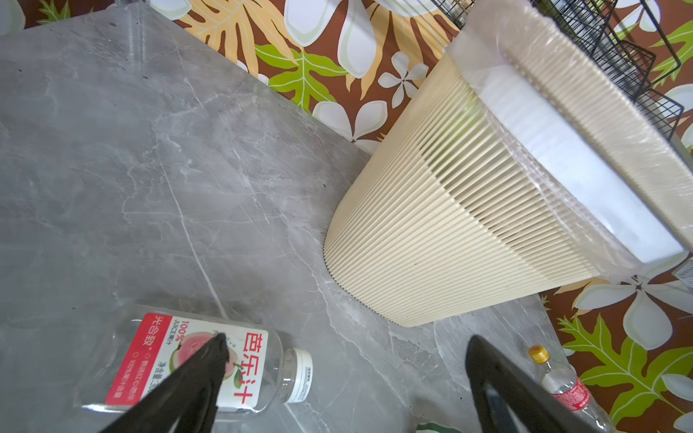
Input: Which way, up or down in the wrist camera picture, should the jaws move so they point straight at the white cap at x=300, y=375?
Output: The gripper should go down.
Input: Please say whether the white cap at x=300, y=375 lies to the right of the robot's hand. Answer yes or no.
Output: No
